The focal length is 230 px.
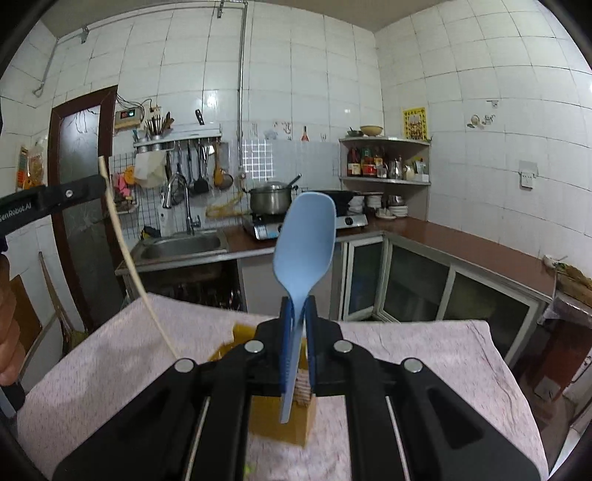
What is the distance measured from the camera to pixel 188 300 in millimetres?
1290

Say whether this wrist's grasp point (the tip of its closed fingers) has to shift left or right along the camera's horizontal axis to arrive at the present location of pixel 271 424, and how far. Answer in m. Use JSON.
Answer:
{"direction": "left", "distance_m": 0.036}

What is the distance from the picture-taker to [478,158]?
110.8 centimetres

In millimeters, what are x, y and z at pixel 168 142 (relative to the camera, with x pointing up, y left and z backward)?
(634, 812, -1163)

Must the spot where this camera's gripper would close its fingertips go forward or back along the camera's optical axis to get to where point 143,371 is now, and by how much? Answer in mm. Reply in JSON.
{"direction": "forward", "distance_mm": 214}

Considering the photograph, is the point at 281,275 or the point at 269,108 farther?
the point at 269,108

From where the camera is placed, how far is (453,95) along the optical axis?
3.652 feet

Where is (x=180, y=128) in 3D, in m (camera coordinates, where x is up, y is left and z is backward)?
(0.759, 0.772, -1.227)

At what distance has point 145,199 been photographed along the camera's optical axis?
49.69 inches

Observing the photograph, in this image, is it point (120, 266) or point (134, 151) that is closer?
point (120, 266)

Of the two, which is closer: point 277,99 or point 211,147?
point 211,147

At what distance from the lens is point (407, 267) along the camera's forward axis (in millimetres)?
1293

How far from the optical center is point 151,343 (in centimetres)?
43.0

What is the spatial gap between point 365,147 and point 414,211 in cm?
68.0

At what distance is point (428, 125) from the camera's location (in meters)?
1.422

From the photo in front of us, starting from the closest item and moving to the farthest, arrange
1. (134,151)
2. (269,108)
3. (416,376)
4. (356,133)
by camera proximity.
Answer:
(416,376), (134,151), (269,108), (356,133)

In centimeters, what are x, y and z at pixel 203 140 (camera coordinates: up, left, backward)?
(65.8, 60.0, -126.7)

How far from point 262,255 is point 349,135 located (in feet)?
4.112

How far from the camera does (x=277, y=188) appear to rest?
1.209 m

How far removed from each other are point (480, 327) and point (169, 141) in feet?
5.659

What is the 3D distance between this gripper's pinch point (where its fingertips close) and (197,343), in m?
0.445

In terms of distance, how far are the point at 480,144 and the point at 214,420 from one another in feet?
5.822

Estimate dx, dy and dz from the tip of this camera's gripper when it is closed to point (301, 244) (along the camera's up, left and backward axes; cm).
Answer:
(3.6, -0.1, -0.3)

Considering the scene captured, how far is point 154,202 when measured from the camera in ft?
4.245

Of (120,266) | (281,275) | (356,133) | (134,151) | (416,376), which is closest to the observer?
(416,376)

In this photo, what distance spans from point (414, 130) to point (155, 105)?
199.4 centimetres

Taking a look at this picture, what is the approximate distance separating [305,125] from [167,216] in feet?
3.946
